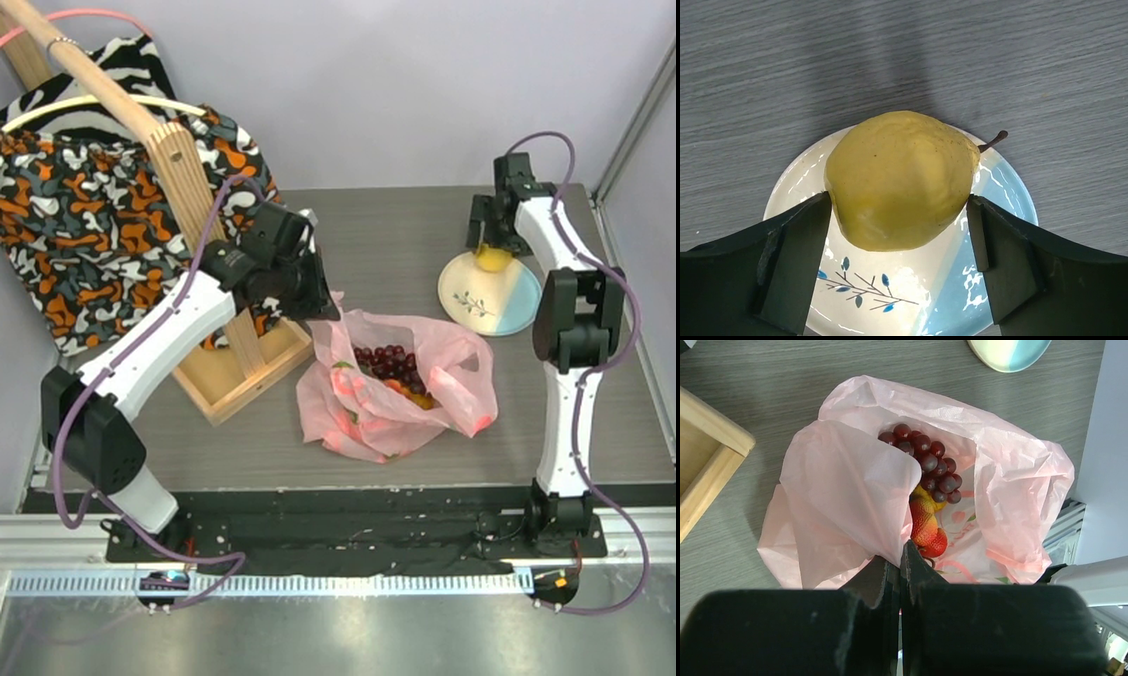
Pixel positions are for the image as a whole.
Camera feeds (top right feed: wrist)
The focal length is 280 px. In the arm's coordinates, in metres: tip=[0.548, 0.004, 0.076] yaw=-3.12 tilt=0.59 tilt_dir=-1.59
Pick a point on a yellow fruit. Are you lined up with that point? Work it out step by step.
Yellow fruit: at (900, 175)
Going straight down, the gripper lands at: (900, 200)
Error right in the picture ≈ 0.000 m
Error up in the picture ≈ 0.021 m
Picture right, in the arm's axes = (cos(yaw), sin(yaw)) = (cos(-3.12), sin(-3.12)) = (-1.000, -0.022)
Picture up, in the arm's axes = (-sin(yaw), cos(yaw)) = (0.022, -1.000)
Move = error right × picture right + error up × picture up = 0.000 × (-1.000, -0.022) + 0.021 × (0.022, -1.000) = (0.000, -0.021) m
Goal = tip + move = (0.548, 0.004) + (0.000, -0.021) = (0.548, -0.017) m
Length of the move = √(0.000² + (-0.021)²) = 0.021 m
Lined up (within 0.02 m)? 0.021 ≥ 0.02, so no
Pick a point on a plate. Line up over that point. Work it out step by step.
Plate: at (958, 292)
Going straight down, the gripper lands at: (900, 200)
Error right in the picture ≈ 0.051 m
Error up in the picture ≈ -0.106 m
Picture right, in the arm's axes = (cos(yaw), sin(yaw)) = (cos(-3.12), sin(-3.12)) = (-1.000, -0.022)
Picture up, in the arm's axes = (-sin(yaw), cos(yaw)) = (0.022, -1.000)
Move = error right × picture right + error up × picture up = 0.051 × (-1.000, -0.022) + (-0.106) × (0.022, -1.000) = (-0.053, 0.105) m
Goal = tip + move = (0.548, 0.004) + (-0.053, 0.105) = (0.495, 0.109) m
Length of the move = √((-0.053)² + 0.105²) = 0.118 m
Lined up before the move (within 0.02 m)? 0.118 ≥ 0.02, so no
